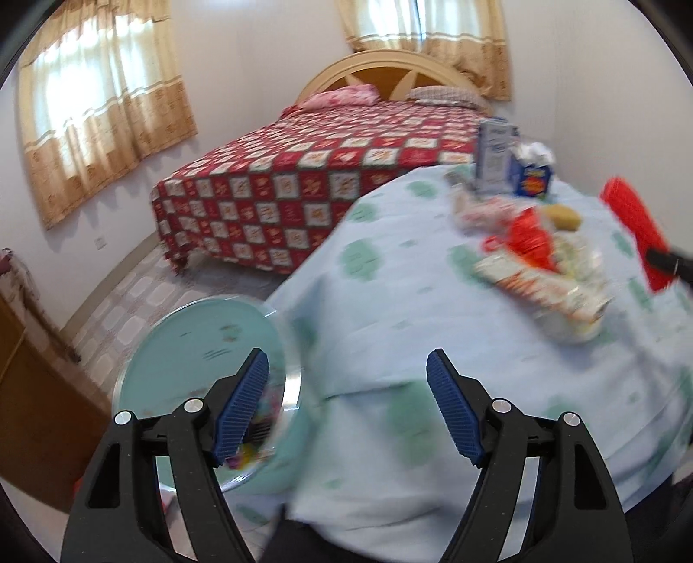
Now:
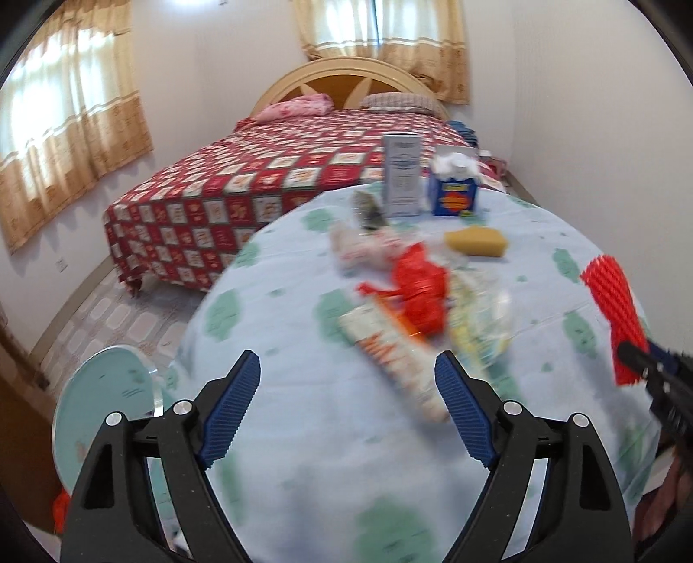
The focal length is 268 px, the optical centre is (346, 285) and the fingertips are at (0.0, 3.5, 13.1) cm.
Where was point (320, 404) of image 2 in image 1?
[481, 331]
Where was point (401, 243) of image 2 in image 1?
[515, 208]
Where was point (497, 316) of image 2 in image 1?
[593, 266]
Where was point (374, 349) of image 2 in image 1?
[516, 285]
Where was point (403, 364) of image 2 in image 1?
[548, 291]
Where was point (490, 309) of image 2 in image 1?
[587, 261]
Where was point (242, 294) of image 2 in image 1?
[374, 243]
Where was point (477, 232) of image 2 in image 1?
[560, 209]
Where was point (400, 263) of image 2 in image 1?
[516, 223]
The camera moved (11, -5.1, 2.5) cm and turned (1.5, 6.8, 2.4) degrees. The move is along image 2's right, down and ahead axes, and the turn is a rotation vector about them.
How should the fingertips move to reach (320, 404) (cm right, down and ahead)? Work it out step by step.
Match in image 1: (481, 331)
Lens distortion: too large to triangulate
Depth ≈ 18.9 cm
Right of the camera ≈ -2.0 cm
Down from the camera ≈ 9.1 cm
From the fingertips = (right, down, depth) - fingertips = (-2.0, 9.1, 18.9) - (0.0, 3.5, 13.1) = (-2.0, 5.6, 5.8) cm
Would the fingertips close on that exact spot? no
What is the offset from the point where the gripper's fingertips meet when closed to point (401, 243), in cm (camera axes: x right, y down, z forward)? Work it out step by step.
Match in image 1: (515, 208)
Lens distortion: too large to triangulate
Depth ≈ 27.0 cm
Right of the camera = (x - centre x) × depth / focal length = (401 - 346) × 27.0 / 268 = 5.5 cm
Down from the camera = (y - centre y) × depth / focal length = (243 - 285) × 27.0 / 268 = -4.2 cm
From the fingertips = (right, down, depth) - fingertips = (5.5, -4.2, 27.0) - (0.0, 3.5, 13.1) = (5.5, -7.7, 13.9) cm
Would the fingertips close on that exact spot? no
